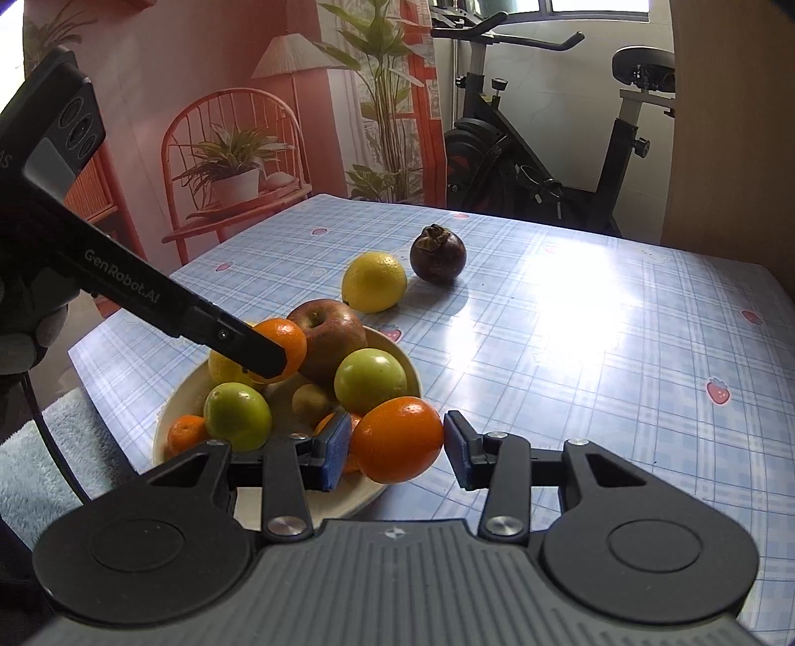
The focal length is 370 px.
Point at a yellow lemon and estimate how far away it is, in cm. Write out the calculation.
Pixel: (373, 281)
Edge pixels: (342, 282), (406, 282)
Span in pixels = 406 - 342 = 64 px
Real span: about 6.0 cm
Distance = focal length * real span / span in pixels = 370 * 6.0 / 64 = 34.7 cm
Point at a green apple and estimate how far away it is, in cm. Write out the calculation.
Pixel: (371, 377)
Edge pixels: (335, 394), (399, 363)
Span in pixels = sqrt((399 - 335)^2 + (394 - 363)^2) = 71 px
Real span: about 4.6 cm
Distance = focal length * real span / span in pixels = 370 * 4.6 / 71 = 24.0 cm
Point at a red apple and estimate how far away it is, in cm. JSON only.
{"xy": [329, 324], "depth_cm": 25.3}
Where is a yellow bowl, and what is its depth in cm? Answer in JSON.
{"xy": [354, 492], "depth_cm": 19.7}
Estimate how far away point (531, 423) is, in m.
0.23
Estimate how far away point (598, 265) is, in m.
0.39
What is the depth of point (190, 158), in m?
0.81
